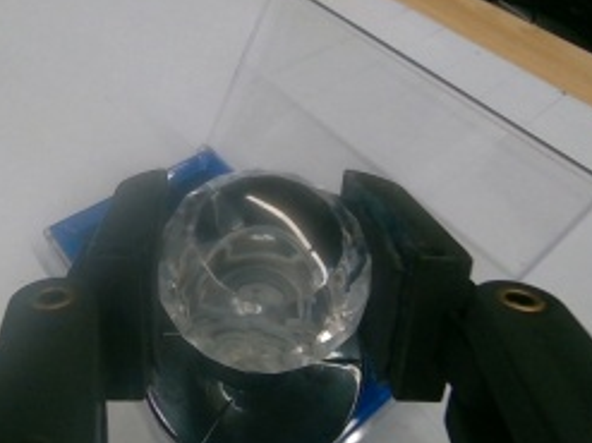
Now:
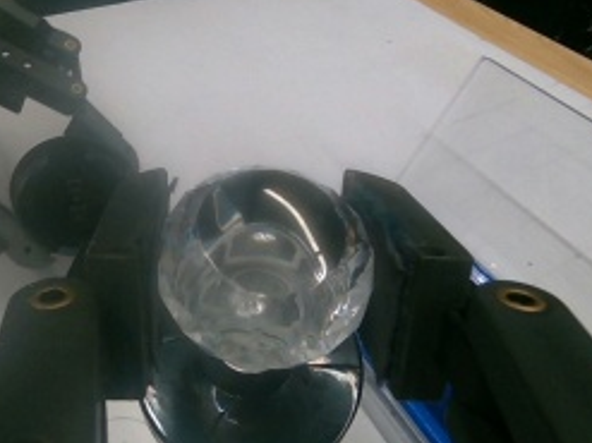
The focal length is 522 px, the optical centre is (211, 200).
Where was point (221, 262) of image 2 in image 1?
moved
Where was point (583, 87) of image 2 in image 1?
[437, 12]
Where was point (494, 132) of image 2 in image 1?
[298, 74]
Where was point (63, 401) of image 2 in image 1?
on the gripper
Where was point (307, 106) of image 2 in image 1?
[125, 60]
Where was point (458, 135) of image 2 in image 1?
[263, 80]
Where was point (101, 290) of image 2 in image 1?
on the gripper
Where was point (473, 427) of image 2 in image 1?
on the gripper
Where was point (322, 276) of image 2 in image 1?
moved
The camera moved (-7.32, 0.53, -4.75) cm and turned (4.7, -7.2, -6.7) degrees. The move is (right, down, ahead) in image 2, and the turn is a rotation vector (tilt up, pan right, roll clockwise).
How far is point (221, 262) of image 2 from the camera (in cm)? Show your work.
In image 1: it moved, so can't triangulate
Depth ≈ 8.7 cm
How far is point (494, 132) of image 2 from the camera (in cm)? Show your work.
In image 1: (298, 74)
Lens distortion: small
Corrected for the turn = (298, 74) rotated by (-4.7, 7.2, 6.7) degrees = (377, 130)
Shift in x = 377 - 494 = -117 px
Pixels from centre = 377 - 211 = 166 px
Depth = (focal length * move right - pixels from centre * move ahead) / shift = (522 * (-7.32) - 166 * (-4.75)) / (-117) = (-3821.04 - (-788.5)) / (-117) = -3032.54 / (-117) = 25.9 cm
